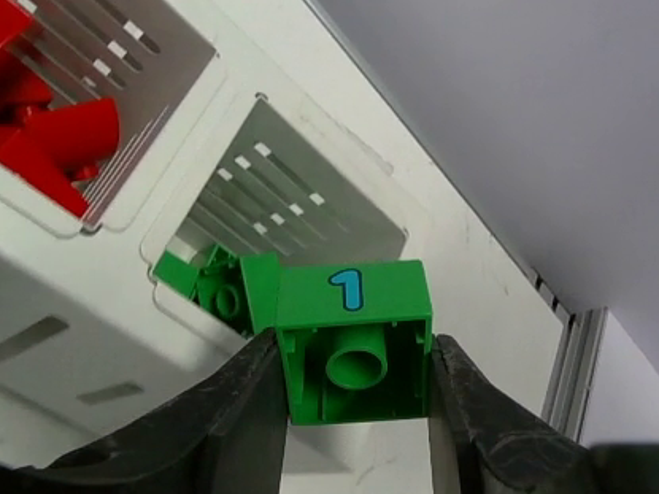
Q: How far into the scene is the point at [229, 115], counting from the camera (inches)? A rough figure will do.
A: 8
Q: How far into the scene is the point at [385, 202], counting from the camera (inches)? A rough figure will do.
A: 9
Q: How far into the scene is the point at [83, 154], counting from the camera (inches)? A rough figure will do.
A: 8
Q: How far into the scene is the point at [178, 475], counting from the camera (inches)? A rough figure will do.
A: 3
Q: How far into the scene is the point at [267, 75], counting from the camera (inches)? A rough figure will do.
A: 8
Q: How far into the scene is the point at [285, 129], counting from the camera (inches)? A rough figure will do.
A: 8
Q: Tell me how far into the scene the point at [531, 224] sits, measured from the camera. [inches] A rough figure will do.
A: 22
